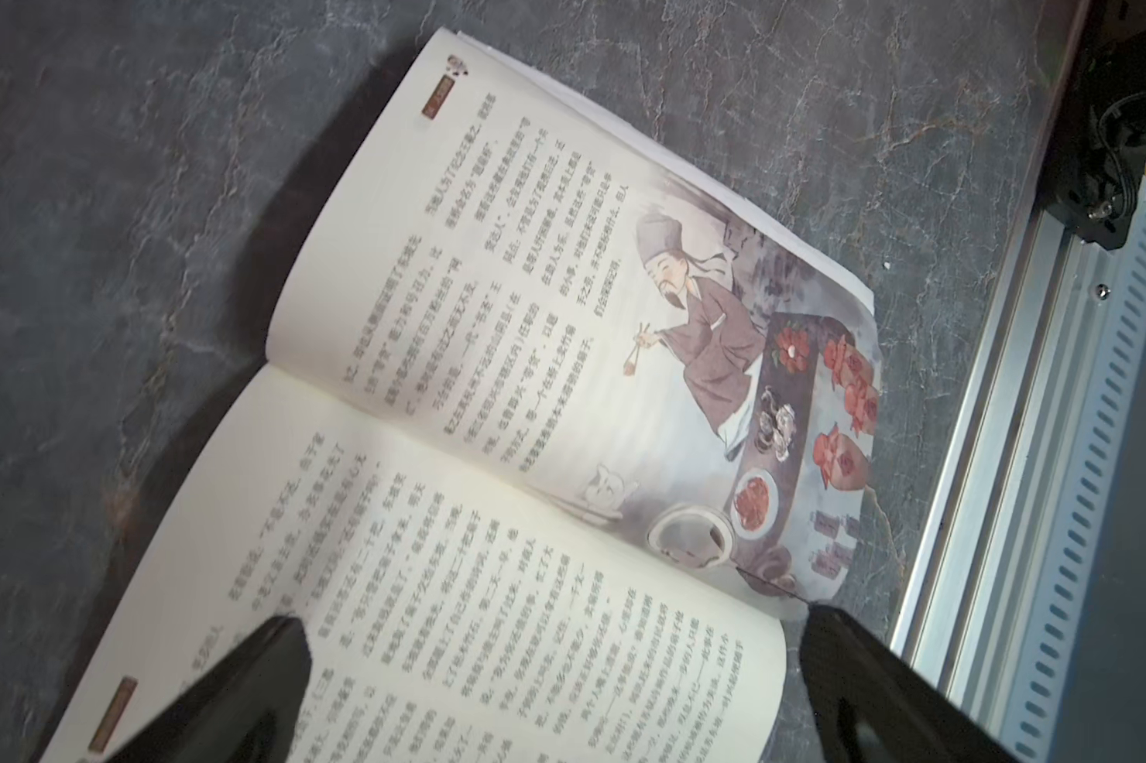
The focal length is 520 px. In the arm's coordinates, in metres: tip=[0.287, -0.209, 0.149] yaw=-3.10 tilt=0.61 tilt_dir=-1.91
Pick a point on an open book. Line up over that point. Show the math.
Open book: pixel (503, 445)
Where the gripper would land: (481, 499)
Offset right in the image ≈ 0.008 m
Offset up in the image ≈ 0.022 m
Image right, in the arm's axes = (cos(yaw), sin(yaw)) = (cos(-3.10), sin(-3.10)) = (-0.999, -0.042)
Image up, in the arm's axes = (-sin(yaw), cos(yaw)) = (0.042, -0.999)
Move = offset right * image right + offset up * image up = 0.008 * (-0.999, -0.042) + 0.022 * (0.042, -0.999) = (-0.007, -0.022) m
Target = tip + move = (0.287, -0.209) + (-0.007, -0.022) = (0.280, -0.231) m
Length of the move = sqrt((-0.007)^2 + (-0.022)^2) = 0.023 m
Lined up to begin with (within 0.02 m)? 0.023 >= 0.02, so no
